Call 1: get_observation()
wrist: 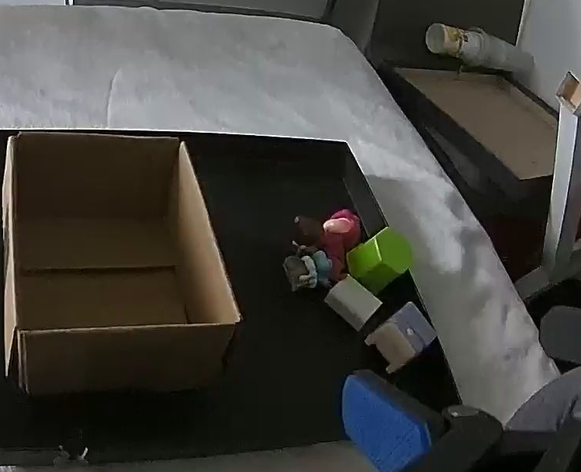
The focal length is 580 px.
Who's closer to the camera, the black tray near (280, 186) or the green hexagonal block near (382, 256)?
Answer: The green hexagonal block is nearer.
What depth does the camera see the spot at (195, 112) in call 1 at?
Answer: Its depth is about 71.9 centimeters.
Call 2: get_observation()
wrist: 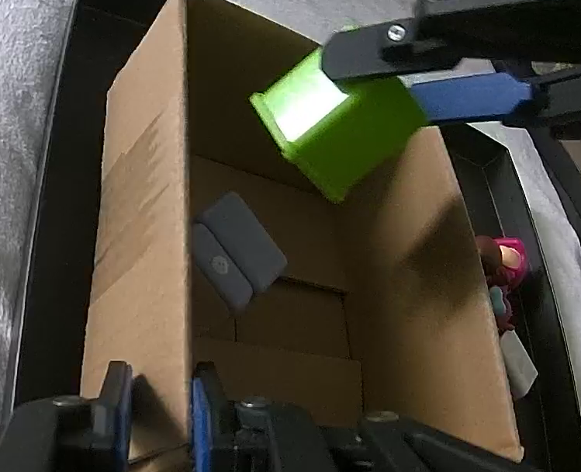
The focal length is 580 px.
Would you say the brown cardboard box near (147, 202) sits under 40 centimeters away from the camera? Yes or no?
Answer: yes
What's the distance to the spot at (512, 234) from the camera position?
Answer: It's 50.3 centimeters away.
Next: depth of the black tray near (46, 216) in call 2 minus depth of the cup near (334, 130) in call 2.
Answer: About 3.9 centimeters further away.
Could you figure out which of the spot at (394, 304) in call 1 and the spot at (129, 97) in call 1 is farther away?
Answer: It would be the spot at (129, 97) in call 1.
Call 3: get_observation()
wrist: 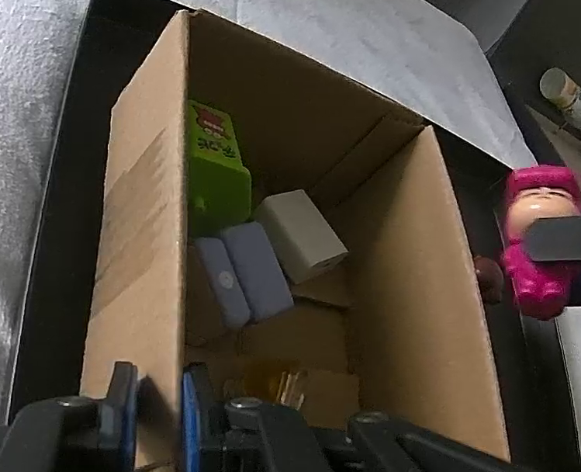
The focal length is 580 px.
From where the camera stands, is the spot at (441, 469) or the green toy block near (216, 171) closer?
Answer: The spot at (441, 469) is the nearer one.
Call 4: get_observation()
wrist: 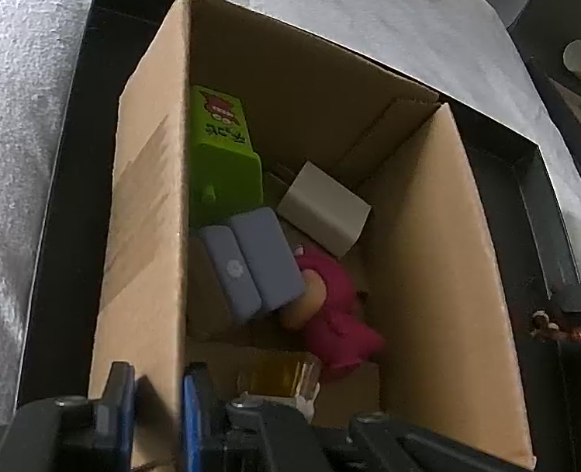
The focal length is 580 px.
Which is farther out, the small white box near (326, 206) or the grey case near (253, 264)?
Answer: That would be the small white box.
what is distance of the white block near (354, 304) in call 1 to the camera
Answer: 54.6 centimeters, roughly.
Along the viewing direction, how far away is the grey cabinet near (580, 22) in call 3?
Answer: Around 93.6 centimeters.
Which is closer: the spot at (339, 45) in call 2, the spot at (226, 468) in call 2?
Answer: The spot at (226, 468) in call 2.
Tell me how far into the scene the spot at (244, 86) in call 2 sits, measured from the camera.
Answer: Depth: 28.0 centimeters.
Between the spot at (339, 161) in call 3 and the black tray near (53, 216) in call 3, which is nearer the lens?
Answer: The black tray near (53, 216) in call 3 is closer.
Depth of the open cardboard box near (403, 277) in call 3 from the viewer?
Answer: Its depth is about 29.6 centimeters.
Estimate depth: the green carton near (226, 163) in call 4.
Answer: Roughly 25.0 centimeters.
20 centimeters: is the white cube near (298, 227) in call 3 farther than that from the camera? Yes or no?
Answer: yes
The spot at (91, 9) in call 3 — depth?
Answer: About 33.4 centimeters from the camera.
